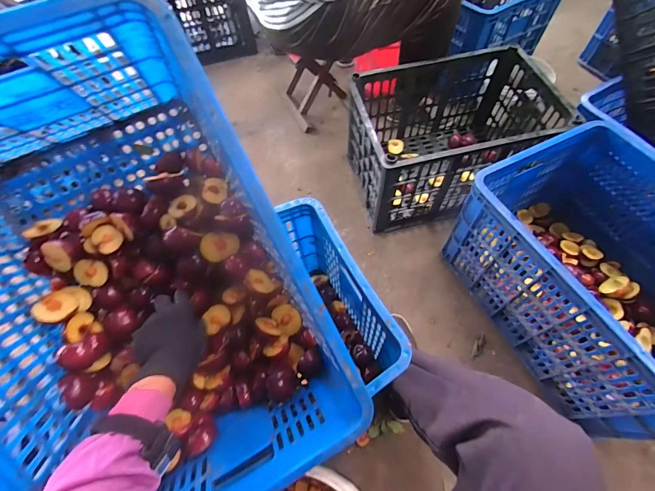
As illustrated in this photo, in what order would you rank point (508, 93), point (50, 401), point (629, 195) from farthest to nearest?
point (508, 93)
point (629, 195)
point (50, 401)

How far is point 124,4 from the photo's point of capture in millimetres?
290

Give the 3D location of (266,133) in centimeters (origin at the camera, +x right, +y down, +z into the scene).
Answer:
(-22.3, -40.8, 119.0)

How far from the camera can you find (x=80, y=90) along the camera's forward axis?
1.316 ft

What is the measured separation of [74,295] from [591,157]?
1111 millimetres

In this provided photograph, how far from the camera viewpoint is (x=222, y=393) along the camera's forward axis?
1.781 feet

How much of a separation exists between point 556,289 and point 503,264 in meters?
0.119

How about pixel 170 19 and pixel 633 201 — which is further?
pixel 633 201

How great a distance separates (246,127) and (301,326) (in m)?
0.909

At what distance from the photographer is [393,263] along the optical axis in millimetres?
949

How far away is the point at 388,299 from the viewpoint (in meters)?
0.898

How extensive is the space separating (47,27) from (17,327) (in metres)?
0.366

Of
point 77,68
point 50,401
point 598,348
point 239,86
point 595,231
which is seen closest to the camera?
point 77,68

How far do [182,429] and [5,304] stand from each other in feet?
0.962

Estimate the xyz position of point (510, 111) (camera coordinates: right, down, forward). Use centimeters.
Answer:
(54.5, -40.1, 97.4)

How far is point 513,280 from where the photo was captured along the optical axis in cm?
70.2

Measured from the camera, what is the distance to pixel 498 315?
806mm

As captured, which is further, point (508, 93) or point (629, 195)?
point (508, 93)

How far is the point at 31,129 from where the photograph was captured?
432mm

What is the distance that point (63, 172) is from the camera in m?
0.540

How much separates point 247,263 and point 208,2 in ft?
4.311

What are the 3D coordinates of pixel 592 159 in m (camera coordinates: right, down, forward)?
(0.643, -0.209, 0.793)
